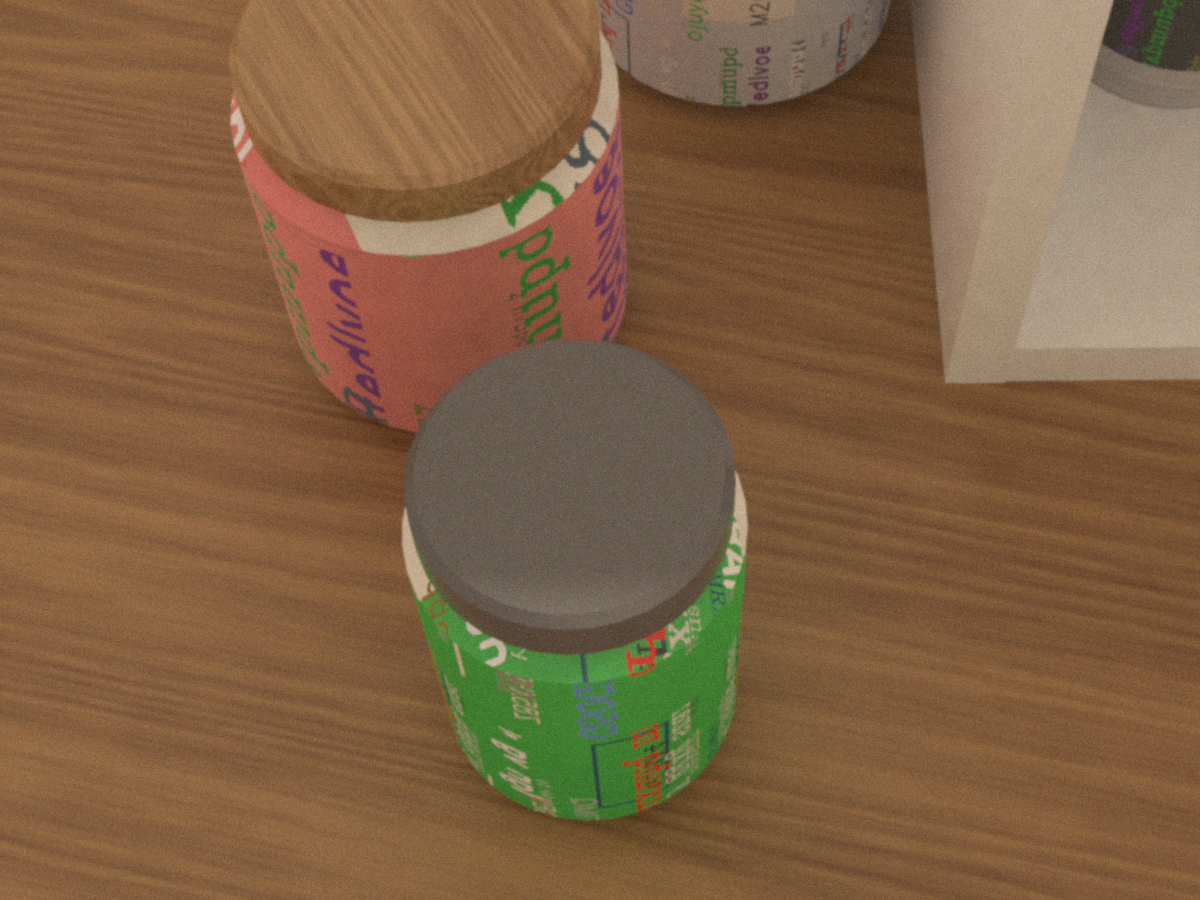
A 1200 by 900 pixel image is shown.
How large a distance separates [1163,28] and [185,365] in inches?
10.28

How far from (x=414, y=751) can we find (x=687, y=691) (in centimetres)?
8.7

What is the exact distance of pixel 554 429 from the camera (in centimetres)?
35.0

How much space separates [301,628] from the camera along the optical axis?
44.5cm

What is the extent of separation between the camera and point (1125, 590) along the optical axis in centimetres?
44.2

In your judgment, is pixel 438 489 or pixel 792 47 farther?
pixel 792 47

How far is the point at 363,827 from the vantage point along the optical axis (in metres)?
0.42

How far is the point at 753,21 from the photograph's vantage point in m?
0.48

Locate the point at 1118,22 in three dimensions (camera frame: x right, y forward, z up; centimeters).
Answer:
(13.1, 47.7, 10.8)

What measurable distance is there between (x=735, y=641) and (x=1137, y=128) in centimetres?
19.8

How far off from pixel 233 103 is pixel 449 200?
0.07 meters

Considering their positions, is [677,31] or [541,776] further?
[677,31]

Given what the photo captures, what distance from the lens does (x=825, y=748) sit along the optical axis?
42.6 cm

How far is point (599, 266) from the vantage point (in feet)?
1.44

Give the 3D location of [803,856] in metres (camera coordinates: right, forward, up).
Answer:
(0.045, 0.414, -0.089)

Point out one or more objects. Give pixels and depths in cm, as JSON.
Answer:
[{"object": "jar", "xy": [431, 184], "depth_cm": 38.4}]

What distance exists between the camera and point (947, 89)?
0.47 meters

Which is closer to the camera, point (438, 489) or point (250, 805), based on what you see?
point (438, 489)
